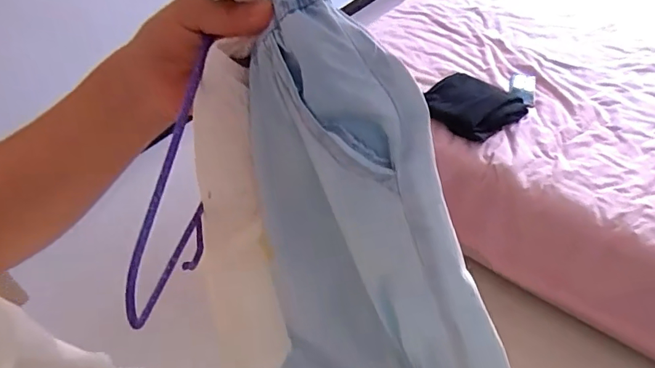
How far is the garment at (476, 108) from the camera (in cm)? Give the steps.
Endpoints: (432, 86), (517, 122)
Real span ~ 27.9 cm
Span in pixels = sqrt((517 - 432)**2 + (122 - 86)**2) = 92 px
Focal length ~ 470 px
Depth = focal length * real span / span in pixels = 470 * 27.9 / 92 = 142.5 cm
